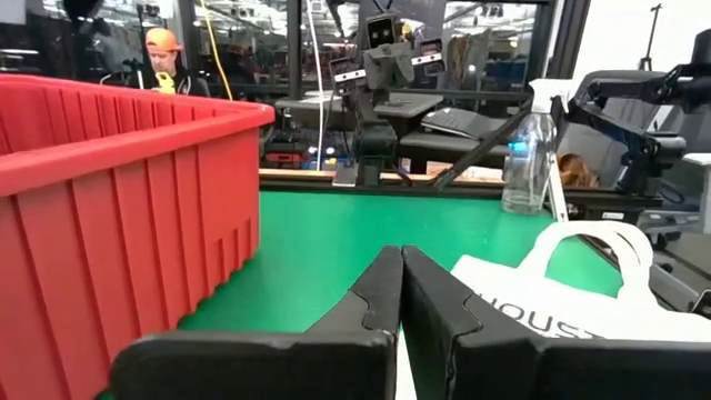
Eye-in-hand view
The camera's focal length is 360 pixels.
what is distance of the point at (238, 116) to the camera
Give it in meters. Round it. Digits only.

0.40

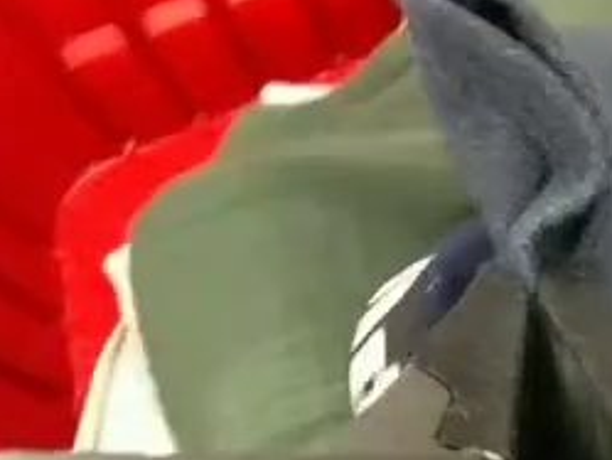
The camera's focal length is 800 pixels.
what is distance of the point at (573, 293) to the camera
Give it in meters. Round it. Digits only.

0.09

